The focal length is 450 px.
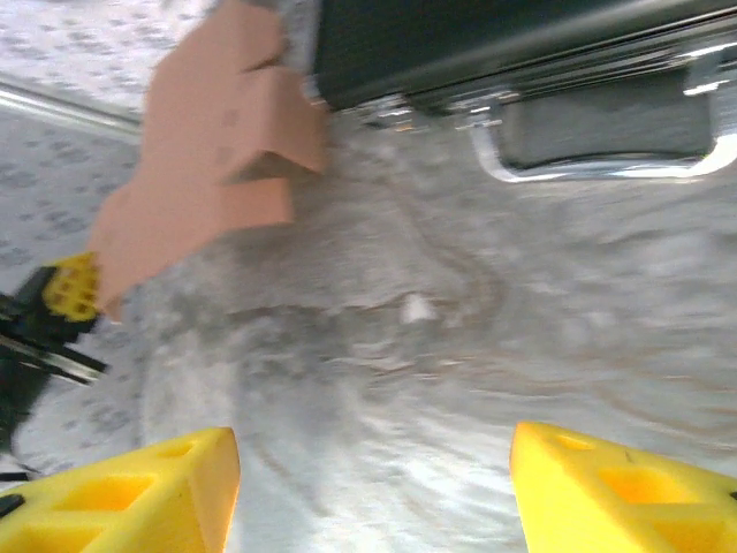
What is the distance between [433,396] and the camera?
25.3 cm

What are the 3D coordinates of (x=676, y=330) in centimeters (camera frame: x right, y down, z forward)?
(11.7, 2.0, 17.0)

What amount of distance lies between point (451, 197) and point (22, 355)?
325 mm

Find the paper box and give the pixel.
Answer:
[207, 173]

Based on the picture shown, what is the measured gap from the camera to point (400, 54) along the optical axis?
203 mm

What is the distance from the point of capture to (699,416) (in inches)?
6.41

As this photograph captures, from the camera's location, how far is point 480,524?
22.5 cm

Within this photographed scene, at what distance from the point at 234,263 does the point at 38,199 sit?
16.19 inches

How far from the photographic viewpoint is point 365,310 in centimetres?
30.0

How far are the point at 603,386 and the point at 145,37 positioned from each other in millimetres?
678

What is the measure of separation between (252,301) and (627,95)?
32.8cm

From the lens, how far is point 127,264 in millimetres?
349

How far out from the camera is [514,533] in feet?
0.694

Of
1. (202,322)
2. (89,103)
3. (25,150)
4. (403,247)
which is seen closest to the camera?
(403,247)

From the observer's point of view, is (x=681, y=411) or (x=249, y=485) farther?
(x=249, y=485)

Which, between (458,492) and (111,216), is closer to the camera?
(458,492)

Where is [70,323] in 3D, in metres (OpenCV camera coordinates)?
(-0.235, 0.036, 0.350)

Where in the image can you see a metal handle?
[600,164]

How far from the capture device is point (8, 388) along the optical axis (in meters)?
0.321
